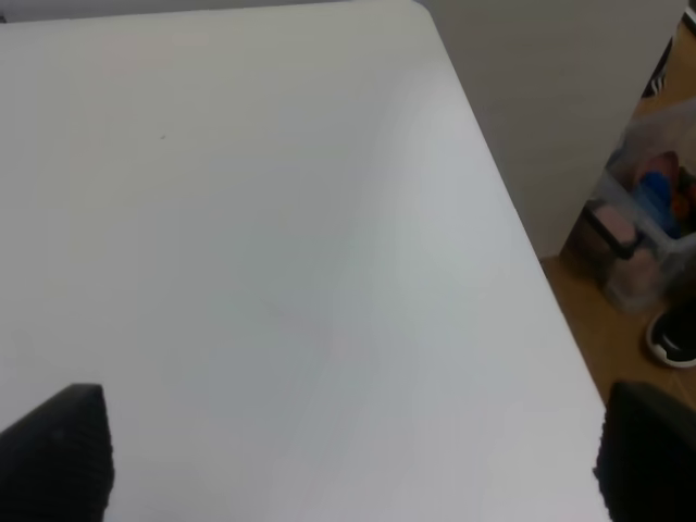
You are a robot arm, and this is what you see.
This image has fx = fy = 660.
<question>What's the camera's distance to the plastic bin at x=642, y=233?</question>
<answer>approx. 124.1 cm</answer>
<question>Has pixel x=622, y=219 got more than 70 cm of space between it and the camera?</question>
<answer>yes</answer>
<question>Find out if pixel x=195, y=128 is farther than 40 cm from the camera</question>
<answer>yes</answer>
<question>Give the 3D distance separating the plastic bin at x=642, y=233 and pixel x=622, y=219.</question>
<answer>approx. 4.3 cm</answer>
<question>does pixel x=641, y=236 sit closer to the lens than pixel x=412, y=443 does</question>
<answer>no</answer>
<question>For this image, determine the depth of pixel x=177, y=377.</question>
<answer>approx. 39.2 cm</answer>
